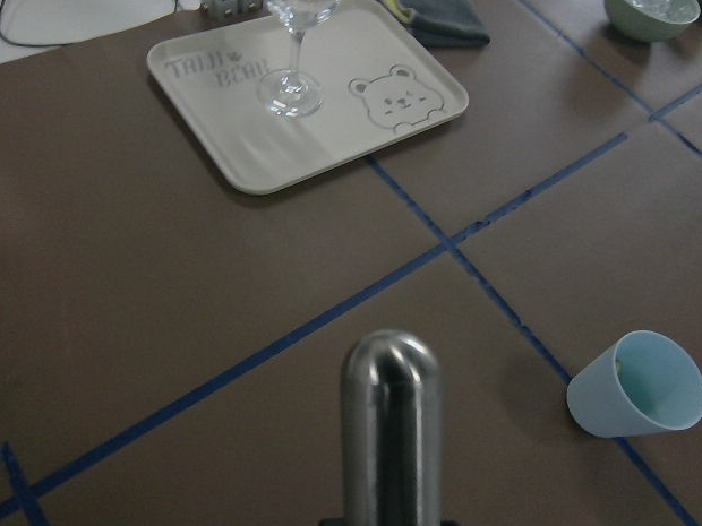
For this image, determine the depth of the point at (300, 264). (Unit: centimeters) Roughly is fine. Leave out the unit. 45
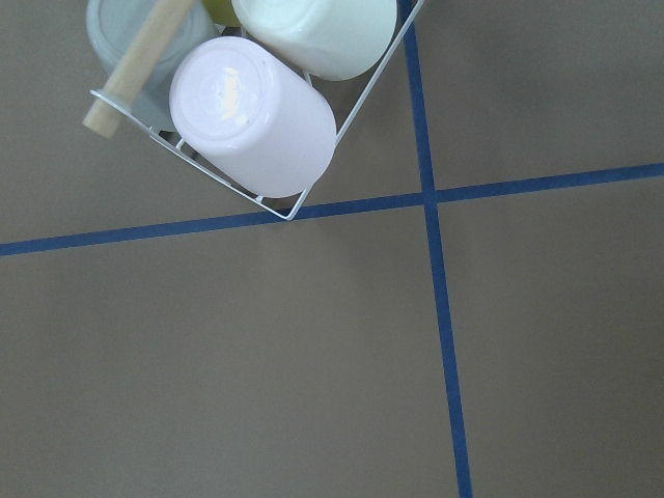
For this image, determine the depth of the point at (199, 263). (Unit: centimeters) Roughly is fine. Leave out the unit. 39
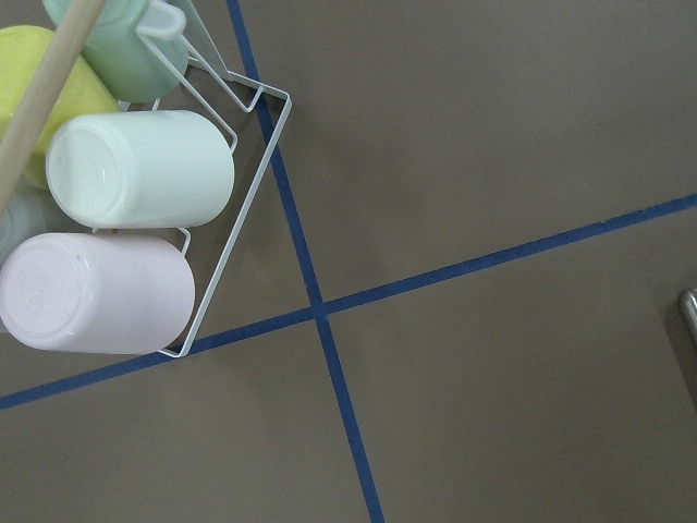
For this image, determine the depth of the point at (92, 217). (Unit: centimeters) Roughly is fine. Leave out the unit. 26
